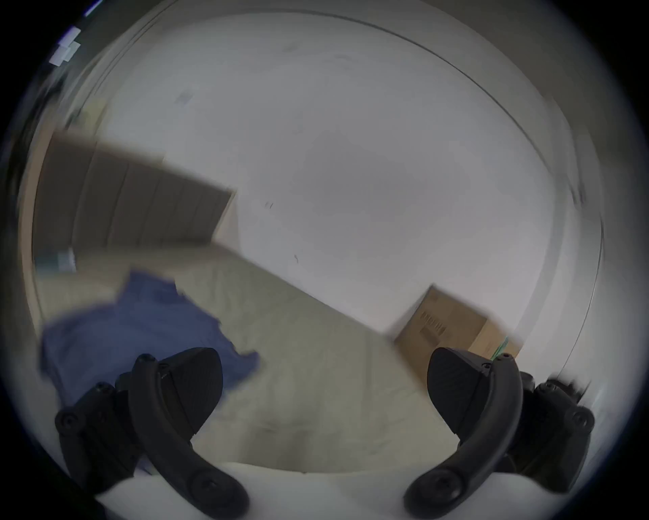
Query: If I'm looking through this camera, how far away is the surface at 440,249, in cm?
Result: 121.5 centimeters
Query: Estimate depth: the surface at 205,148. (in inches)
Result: 43.8 inches
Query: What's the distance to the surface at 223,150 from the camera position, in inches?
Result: 44.2 inches
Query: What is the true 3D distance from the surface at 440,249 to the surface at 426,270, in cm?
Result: 18.6 centimeters
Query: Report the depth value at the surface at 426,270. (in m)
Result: 1.238 meters
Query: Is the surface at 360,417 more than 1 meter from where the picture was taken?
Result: no
